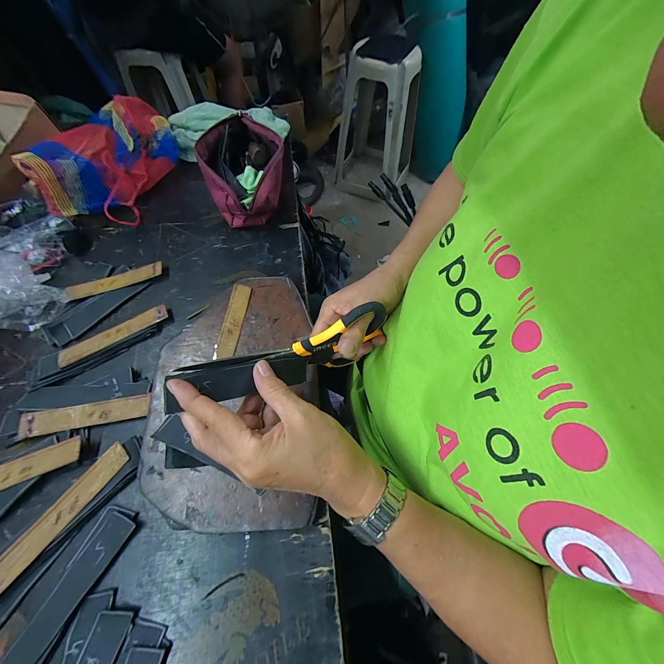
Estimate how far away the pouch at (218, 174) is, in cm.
46.3
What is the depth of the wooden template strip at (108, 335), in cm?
35.3
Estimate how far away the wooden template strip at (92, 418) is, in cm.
30.6
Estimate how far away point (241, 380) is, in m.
0.241
